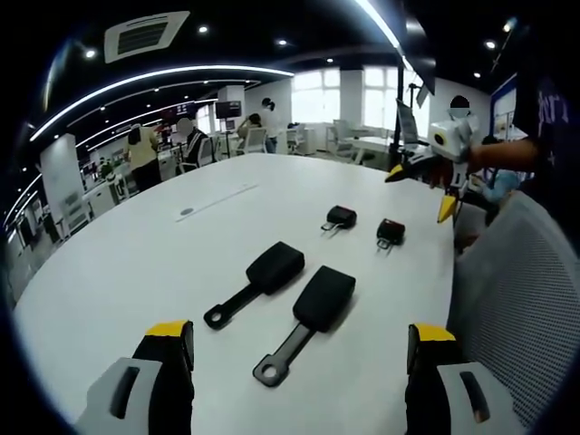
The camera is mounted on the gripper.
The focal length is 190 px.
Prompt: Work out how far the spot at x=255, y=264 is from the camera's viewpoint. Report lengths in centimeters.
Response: 26.3 centimeters

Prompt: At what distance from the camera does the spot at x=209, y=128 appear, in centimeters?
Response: 506.3 centimeters

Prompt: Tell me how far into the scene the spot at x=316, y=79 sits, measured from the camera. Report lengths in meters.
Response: 3.794 meters

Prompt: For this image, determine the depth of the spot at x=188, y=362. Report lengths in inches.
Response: 2.6 inches

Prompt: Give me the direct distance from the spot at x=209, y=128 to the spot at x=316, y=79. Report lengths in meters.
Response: 3.610 meters

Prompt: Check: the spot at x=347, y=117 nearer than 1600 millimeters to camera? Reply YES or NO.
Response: NO

